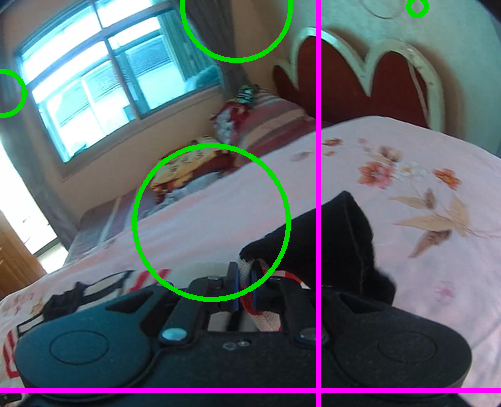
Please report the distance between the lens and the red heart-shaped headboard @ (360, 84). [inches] About 34.2 in
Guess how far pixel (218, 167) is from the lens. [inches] About 48.4 in
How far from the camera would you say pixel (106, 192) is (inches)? About 66.2 in
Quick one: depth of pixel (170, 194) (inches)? About 40.7 in
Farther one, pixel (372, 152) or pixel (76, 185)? Pixel (76, 185)
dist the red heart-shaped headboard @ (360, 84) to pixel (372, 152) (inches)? About 29.8 in
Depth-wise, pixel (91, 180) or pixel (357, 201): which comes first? Pixel (357, 201)
